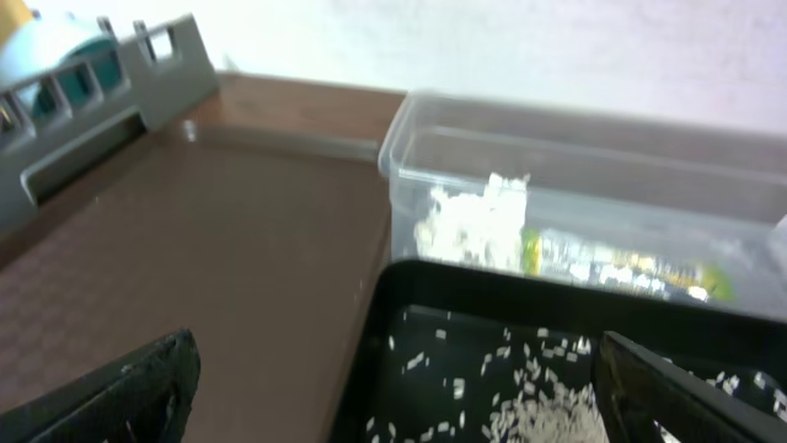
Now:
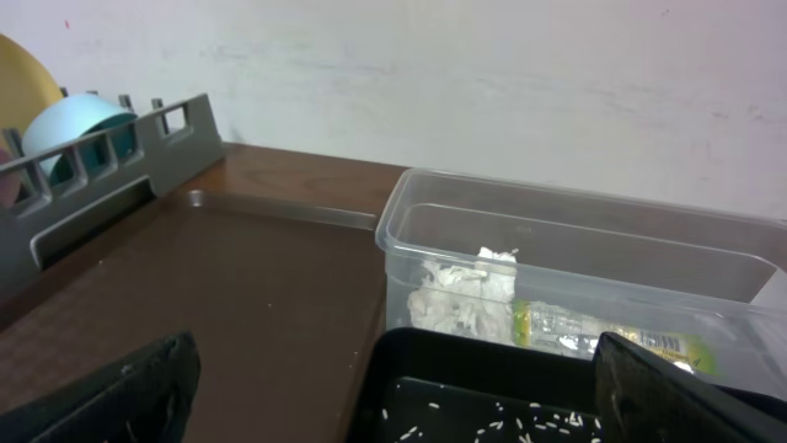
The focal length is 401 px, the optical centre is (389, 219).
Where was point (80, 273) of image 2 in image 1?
[77, 210]
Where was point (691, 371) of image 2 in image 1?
[705, 298]
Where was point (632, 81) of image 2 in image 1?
out of view
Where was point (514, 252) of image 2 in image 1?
[526, 178]
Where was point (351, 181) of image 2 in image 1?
[352, 110]
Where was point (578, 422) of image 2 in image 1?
[586, 347]
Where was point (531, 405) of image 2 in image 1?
[539, 333]
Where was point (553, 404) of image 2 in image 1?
[562, 329]
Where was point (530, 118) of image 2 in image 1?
[545, 36]
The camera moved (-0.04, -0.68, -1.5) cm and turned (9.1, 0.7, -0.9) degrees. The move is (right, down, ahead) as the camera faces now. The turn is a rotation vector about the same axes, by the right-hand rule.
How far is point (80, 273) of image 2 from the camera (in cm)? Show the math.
In image 1: (77, 210)
Lens distortion: small
With the camera's turn undone = (77, 210) rotated by (-9.1, -0.7, 0.9) degrees = (66, 269)
Parallax in x = 66 - 80 = -14 px
Pixels from centre = 66 - 389 = -323 px
Depth = (focal length * move right - pixels from centre * move ahead) / parallax = (401 * (-0.04) - (-323) * (-1.5)) / (-14) = (-16.04 - 484.5) / (-14) = -500.54 / (-14) = 35.8 cm
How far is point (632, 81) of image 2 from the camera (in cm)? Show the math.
In image 1: out of view, so can't triangulate
Estimated depth ~ 50.1 cm
